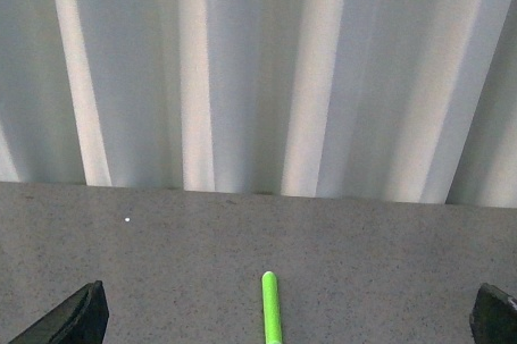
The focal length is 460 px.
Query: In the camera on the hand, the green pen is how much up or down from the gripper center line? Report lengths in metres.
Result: down: 0.247 m
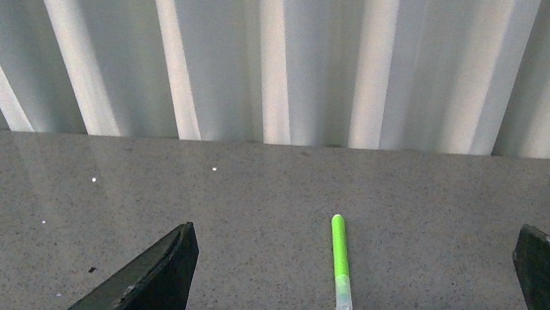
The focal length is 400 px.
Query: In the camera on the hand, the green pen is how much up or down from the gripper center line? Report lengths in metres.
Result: down: 0.246 m
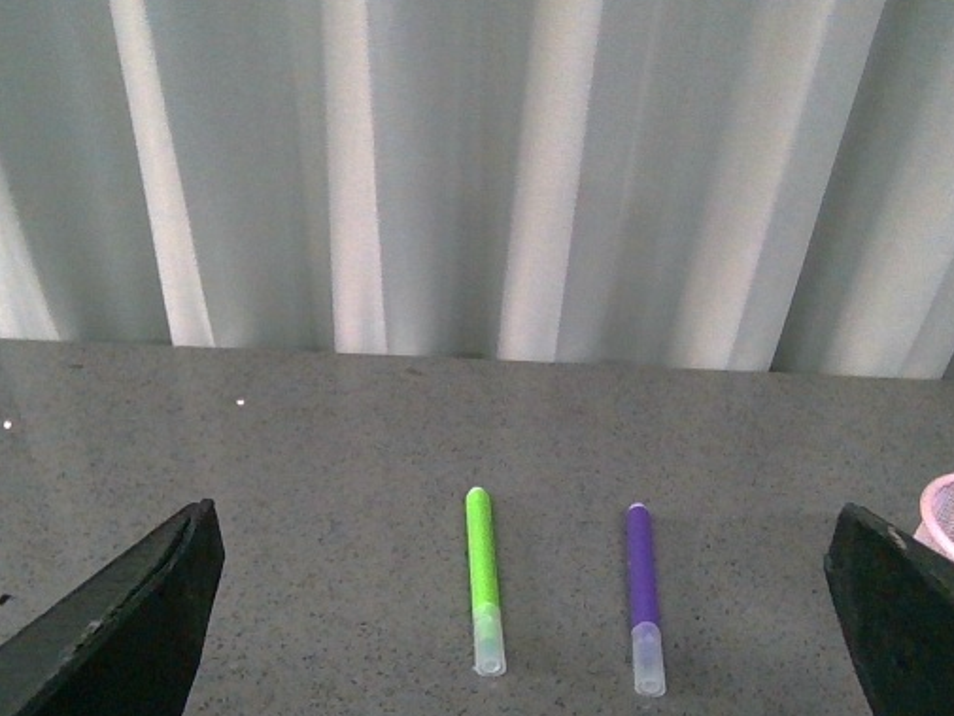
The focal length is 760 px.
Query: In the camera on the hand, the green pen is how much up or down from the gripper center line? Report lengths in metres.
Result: down: 0.248 m
